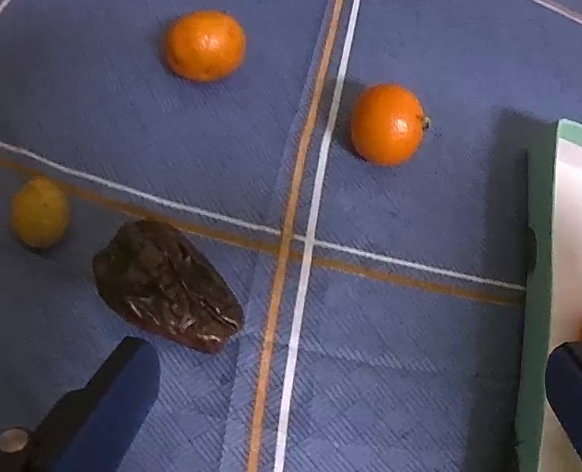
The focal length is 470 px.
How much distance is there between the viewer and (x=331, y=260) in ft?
0.62

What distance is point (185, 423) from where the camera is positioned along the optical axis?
0.16m

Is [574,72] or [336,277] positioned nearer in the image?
[336,277]

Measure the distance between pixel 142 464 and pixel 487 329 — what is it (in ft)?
0.50

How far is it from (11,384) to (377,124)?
0.591 feet

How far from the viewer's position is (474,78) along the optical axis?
233mm

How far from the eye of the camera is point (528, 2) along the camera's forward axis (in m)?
0.27

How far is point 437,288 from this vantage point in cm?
19.1

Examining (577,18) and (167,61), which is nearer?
(167,61)

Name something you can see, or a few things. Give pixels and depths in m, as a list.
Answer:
- counter (416, 467): 0.164 m
- small yellow lemon (39, 212): 0.157 m
- dark wrinkled avocado (166, 287): 0.149 m

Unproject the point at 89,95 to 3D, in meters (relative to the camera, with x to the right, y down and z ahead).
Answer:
(-0.095, -0.063, 0.194)

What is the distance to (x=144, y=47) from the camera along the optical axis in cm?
20.7

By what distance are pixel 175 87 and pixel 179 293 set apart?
0.336 ft

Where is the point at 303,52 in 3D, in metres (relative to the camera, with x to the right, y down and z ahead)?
(0.005, -0.091, 0.220)

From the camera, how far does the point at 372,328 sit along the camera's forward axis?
0.594ft

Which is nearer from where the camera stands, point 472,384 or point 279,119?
point 472,384

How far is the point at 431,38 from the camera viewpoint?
238 mm

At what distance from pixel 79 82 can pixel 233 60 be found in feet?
0.25
